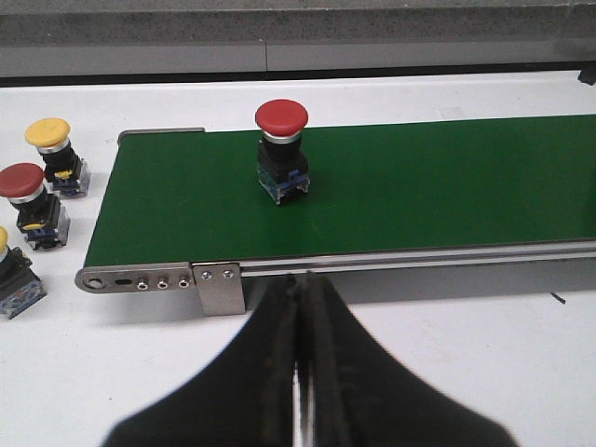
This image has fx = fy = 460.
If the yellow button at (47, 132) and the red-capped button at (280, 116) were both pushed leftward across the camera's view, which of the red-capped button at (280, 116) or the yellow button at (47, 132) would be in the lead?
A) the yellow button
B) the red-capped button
A
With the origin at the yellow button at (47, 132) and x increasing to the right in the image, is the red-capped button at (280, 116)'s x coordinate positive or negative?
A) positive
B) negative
A
